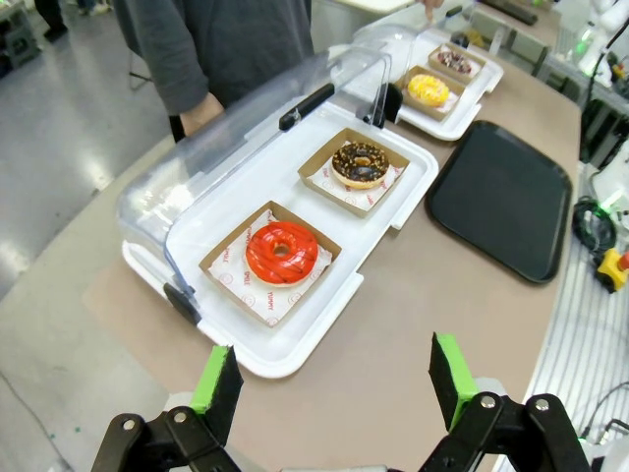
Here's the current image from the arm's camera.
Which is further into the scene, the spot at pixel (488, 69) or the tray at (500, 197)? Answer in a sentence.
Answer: Between the tray at (500, 197) and the spot at pixel (488, 69), the one that lies farther from the camera is the spot at pixel (488, 69).
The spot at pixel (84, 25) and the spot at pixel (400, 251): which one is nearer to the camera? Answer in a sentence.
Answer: Of the spot at pixel (400, 251) and the spot at pixel (84, 25), the one nearer the lens is the spot at pixel (400, 251).
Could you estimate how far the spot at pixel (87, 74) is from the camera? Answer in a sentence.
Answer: Relative to the camera, the spot at pixel (87, 74) sits at a depth of 2.21 meters.
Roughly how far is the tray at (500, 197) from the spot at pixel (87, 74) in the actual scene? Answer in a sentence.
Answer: The segment joining the tray at (500, 197) and the spot at pixel (87, 74) has a length of 2.96 meters.
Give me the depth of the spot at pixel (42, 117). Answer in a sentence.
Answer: The spot at pixel (42, 117) sits 1.92 meters from the camera.
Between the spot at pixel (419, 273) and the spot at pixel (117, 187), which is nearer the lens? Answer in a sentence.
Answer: For the spot at pixel (117, 187) versus the spot at pixel (419, 273), closer to the camera is the spot at pixel (419, 273).
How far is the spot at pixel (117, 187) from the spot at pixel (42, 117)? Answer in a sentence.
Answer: Between the spot at pixel (117, 187) and the spot at pixel (42, 117), the distance is 1.16 meters.
